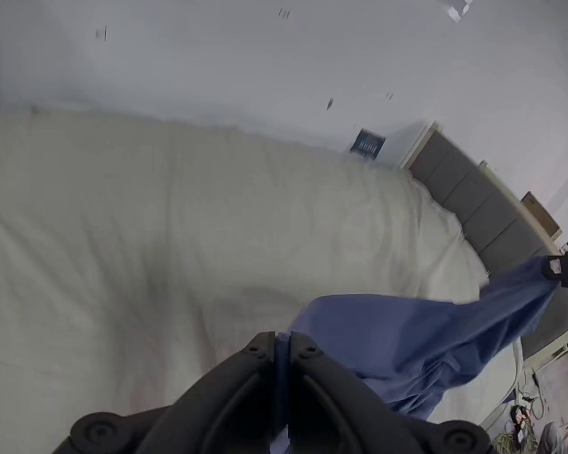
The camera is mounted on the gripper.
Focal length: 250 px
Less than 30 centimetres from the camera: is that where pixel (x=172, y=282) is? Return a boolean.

false

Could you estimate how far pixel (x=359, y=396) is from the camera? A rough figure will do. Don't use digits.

six centimetres

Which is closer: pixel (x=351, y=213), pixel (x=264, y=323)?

pixel (x=264, y=323)

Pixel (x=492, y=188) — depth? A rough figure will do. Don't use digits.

eighty-one centimetres

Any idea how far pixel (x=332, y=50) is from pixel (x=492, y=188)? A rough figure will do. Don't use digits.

eighty-eight centimetres

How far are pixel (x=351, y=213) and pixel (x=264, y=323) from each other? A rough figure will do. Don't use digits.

forty-six centimetres

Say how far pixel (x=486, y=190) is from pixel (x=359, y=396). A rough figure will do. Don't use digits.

one hundred sixteen centimetres

